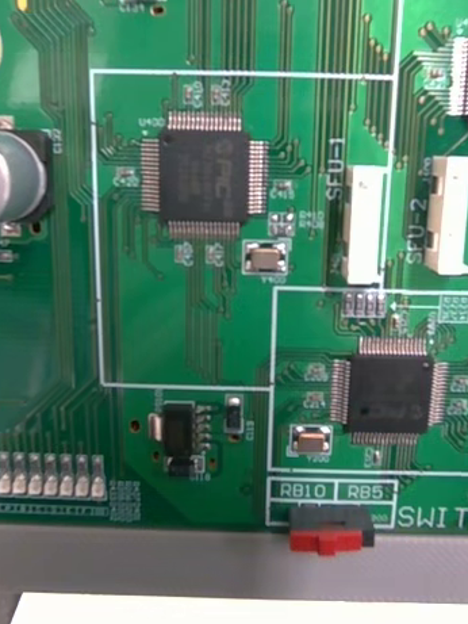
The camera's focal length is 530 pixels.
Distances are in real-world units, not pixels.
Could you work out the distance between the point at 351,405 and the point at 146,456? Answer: Roughly 0.026 meters.
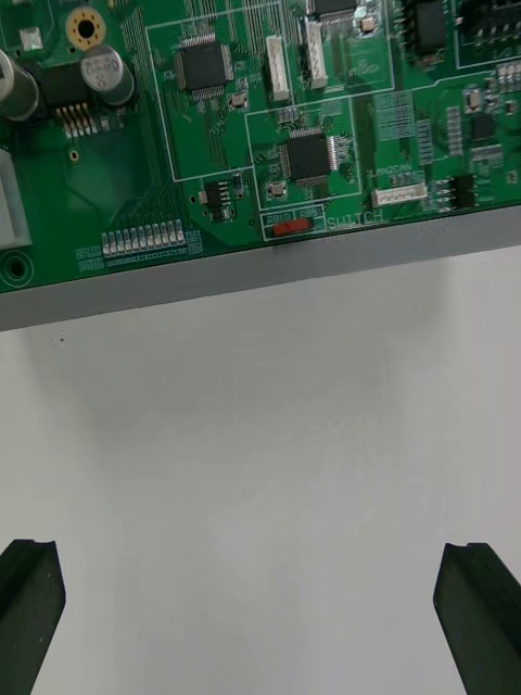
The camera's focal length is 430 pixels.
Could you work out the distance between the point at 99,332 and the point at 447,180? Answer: Roughly 0.216 meters.
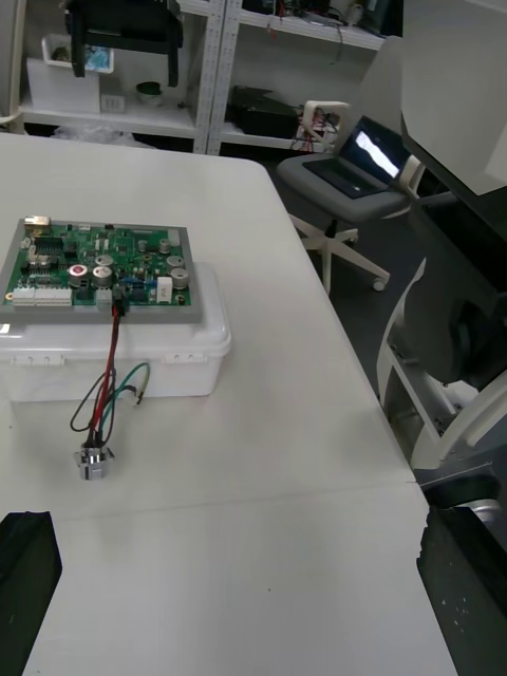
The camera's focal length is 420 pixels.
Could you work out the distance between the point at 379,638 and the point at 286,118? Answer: Roughly 2.871 meters.
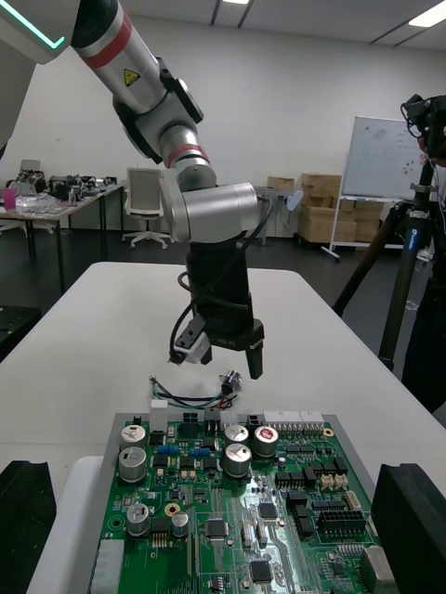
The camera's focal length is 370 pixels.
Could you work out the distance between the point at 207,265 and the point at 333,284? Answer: Roughly 3.565 meters.
